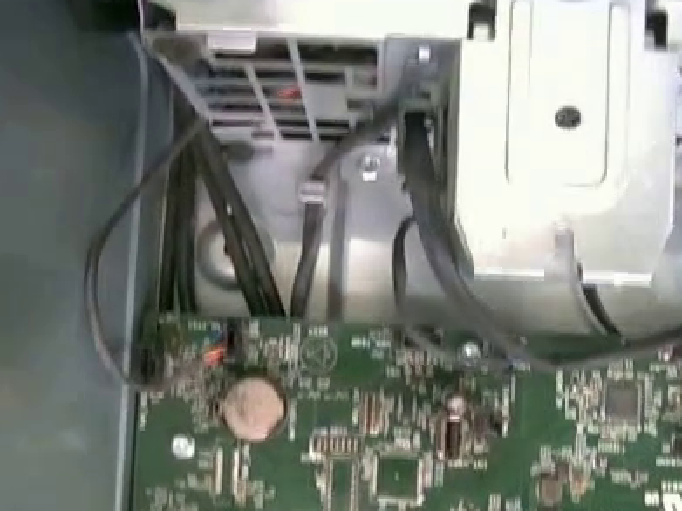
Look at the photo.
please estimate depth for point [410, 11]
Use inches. About 6.3 inches from the camera.
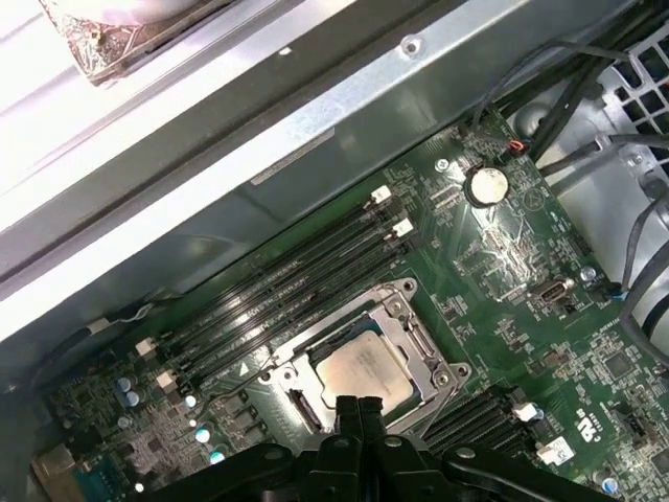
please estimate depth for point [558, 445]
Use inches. About 8.9 inches from the camera.
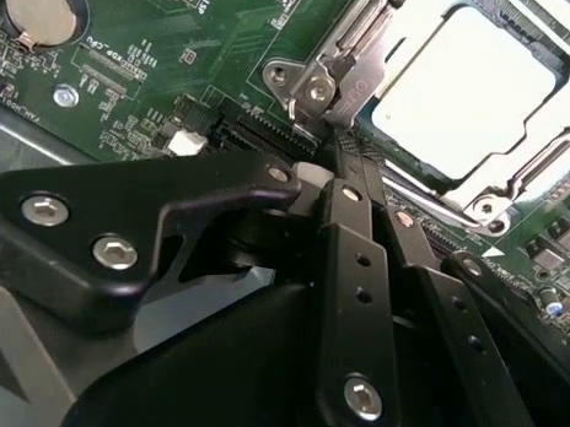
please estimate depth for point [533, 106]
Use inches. About 5.5 inches from the camera.
